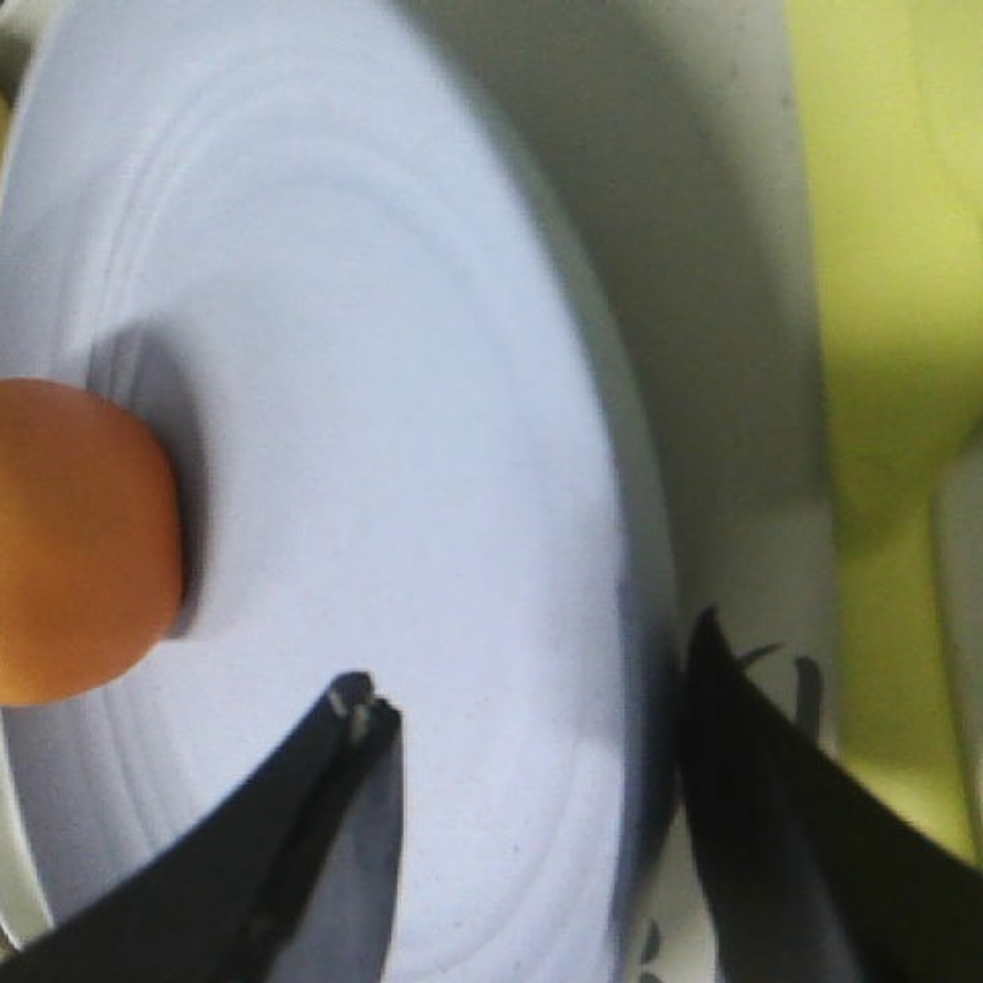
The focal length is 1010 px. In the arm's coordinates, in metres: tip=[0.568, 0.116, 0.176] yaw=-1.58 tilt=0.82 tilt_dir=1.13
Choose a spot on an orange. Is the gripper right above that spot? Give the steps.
Orange: pixel (25, 506)
Going straight down, the gripper lands at: (725, 679)
Gap right in the image ~ -0.125 m
Gap up in the image ~ 0.024 m
Image right, in the arm's axes = (cos(yaw), sin(yaw)) = (cos(-1.58), sin(-1.58)) = (-0.009, -1.000)
Image up, in the arm's axes = (-sin(yaw), cos(yaw)) = (1.000, -0.009)
Move = gap right * image right + gap up * image up = -0.125 * (-0.009, -1.000) + 0.024 * (1.000, -0.009) = (0.025, 0.125) m
Target = tip + move = (0.568, 0.116) + (0.025, 0.125) = (0.593, 0.241) m
Length of the move = sqrt(0.025**2 + 0.125**2) = 0.127 m
Lined up (within 0.02 m)? 0.127 >= 0.02, so no
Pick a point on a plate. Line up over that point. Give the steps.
Plate: pixel (277, 234)
Going straight down, the gripper lands at: (725, 679)
Gap right in the image ~ -0.094 m
Gap up in the image ~ 0.075 m
Image right, in the arm's axes = (cos(yaw), sin(yaw)) = (cos(-1.58), sin(-1.58)) = (-0.009, -1.000)
Image up, in the arm's axes = (-sin(yaw), cos(yaw)) = (1.000, -0.009)
Move = gap right * image right + gap up * image up = -0.094 * (-0.009, -1.000) + 0.075 * (1.000, -0.009) = (0.076, 0.093) m
Target = tip + move = (0.568, 0.116) + (0.076, 0.093) = (0.644, 0.209) m
Length of the move = sqrt(0.076**2 + 0.093**2) = 0.120 m
Lined up before moving (within 0.02 m)? 0.120 >= 0.02, so no
